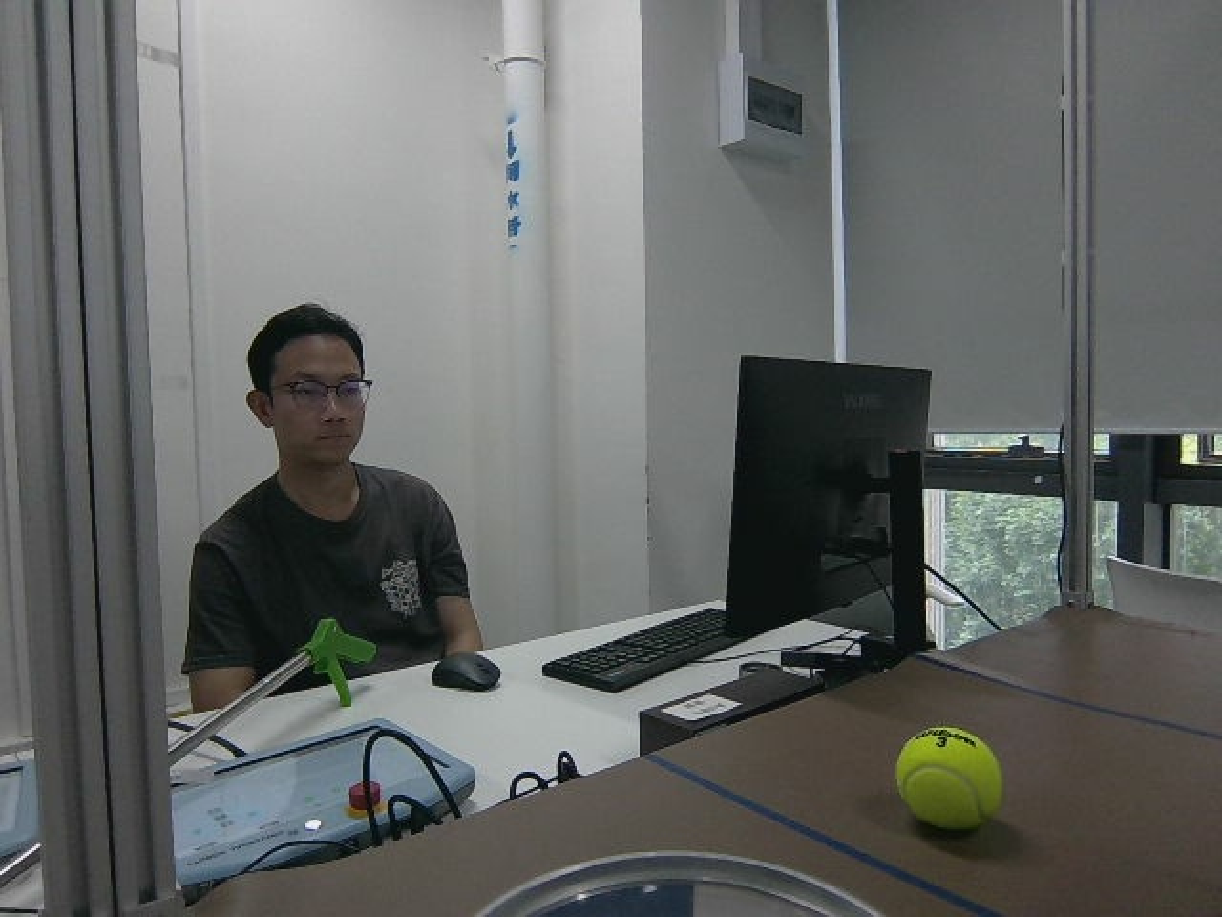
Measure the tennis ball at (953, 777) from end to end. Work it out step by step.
Actual span ≈ 6.8 cm
Edges: (896, 777), (1001, 777)
Span in pixels = 1001 − 896 = 105 px
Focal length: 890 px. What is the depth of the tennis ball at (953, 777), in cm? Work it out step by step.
Distance = focal length × actual span / span in pixels = 890 × 6.8 / 105 = 57.6 cm
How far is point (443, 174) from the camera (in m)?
2.65
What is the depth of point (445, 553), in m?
1.64
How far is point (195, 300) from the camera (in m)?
2.27
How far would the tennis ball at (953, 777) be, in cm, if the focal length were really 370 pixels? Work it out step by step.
Distance = focal length × actual span / span in pixels = 370 × 6.8 / 105 = 24.0 cm
